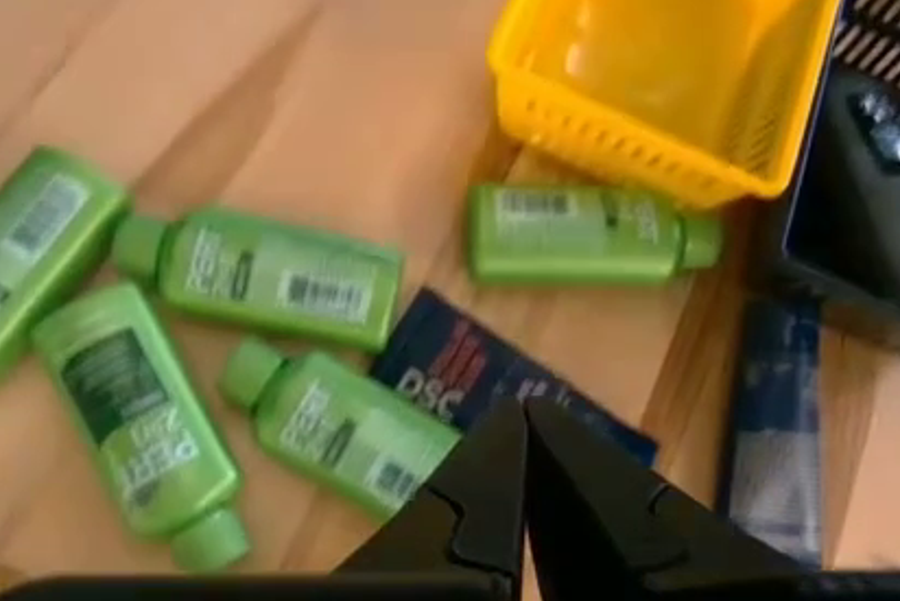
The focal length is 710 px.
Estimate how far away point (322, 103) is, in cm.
28.7
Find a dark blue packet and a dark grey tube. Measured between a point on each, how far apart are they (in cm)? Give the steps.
Dark blue packet: at (472, 374), depth ≈ 25.0 cm
Dark grey tube: at (770, 427), depth ≈ 25.3 cm
Gap in the image plane ≈ 10.9 cm
Depth gap = 25.3 - 25.0 = 0.3 cm
Distance = sqrt(gap in the image plane^2 + depth gap^2) = sqrt(10.9^2 + 0.3^2) = 10.9 cm
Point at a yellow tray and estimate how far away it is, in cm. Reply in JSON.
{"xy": [680, 38], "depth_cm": 32.3}
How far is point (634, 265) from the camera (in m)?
0.263
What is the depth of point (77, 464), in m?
0.234
